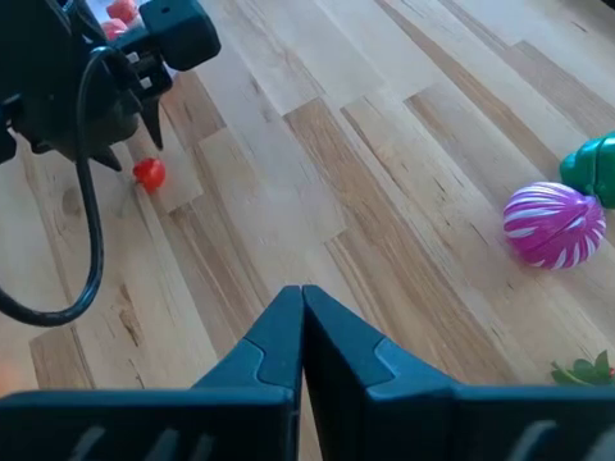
the green pepper left/right of gripper: right
the magenta-pink striped toy ball lateral offset from the fingertips (cm; positive means right): 16.2
forward reach from fingertips to the green pepper (cm): 15.4
